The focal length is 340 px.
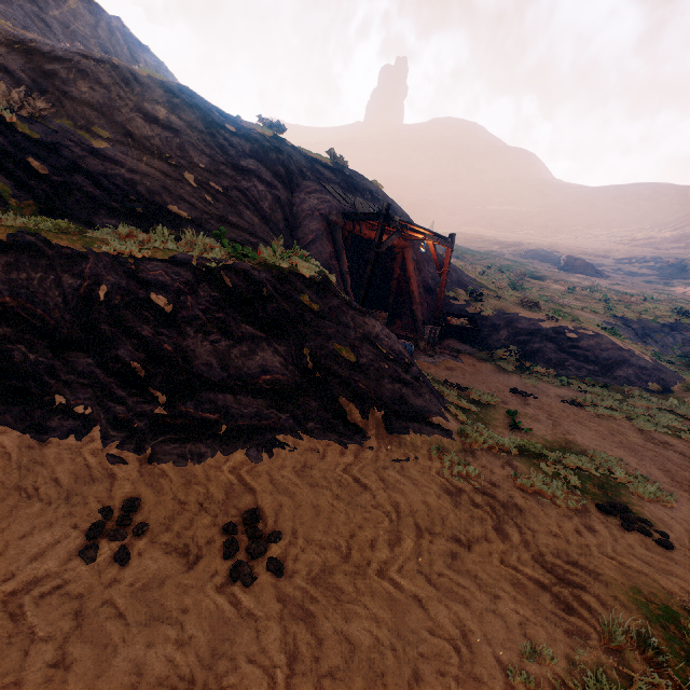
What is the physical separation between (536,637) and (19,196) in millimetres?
9527

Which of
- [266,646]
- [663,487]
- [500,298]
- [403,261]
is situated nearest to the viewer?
[266,646]

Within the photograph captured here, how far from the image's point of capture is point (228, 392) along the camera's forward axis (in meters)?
4.91

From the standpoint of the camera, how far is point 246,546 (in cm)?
323

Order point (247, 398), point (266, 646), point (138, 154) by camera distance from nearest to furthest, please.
point (266, 646) → point (247, 398) → point (138, 154)

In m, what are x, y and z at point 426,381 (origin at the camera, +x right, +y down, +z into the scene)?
(1.77, 0.79, 7.50)

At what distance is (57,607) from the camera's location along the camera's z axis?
7.88ft

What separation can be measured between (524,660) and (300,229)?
1233 centimetres

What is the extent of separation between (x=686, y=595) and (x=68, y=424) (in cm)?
679

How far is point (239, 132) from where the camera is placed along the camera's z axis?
12773mm

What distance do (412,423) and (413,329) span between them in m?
11.4

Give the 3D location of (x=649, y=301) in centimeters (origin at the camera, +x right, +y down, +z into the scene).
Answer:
(2833, -406, 3209)

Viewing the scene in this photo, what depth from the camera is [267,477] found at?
13.6 ft

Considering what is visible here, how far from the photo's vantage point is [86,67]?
10242 millimetres

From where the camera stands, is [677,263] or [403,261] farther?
[677,263]

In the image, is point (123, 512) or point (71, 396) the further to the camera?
point (71, 396)

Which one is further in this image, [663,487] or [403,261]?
[403,261]

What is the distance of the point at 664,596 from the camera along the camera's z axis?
3537mm

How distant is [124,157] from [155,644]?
33.5 feet

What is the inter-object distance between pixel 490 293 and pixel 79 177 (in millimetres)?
19331

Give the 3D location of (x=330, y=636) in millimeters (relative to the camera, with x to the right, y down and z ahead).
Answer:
(-109, 2181, 2580)

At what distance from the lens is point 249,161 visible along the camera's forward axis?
39.7 ft

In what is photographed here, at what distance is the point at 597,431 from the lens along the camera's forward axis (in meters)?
8.39
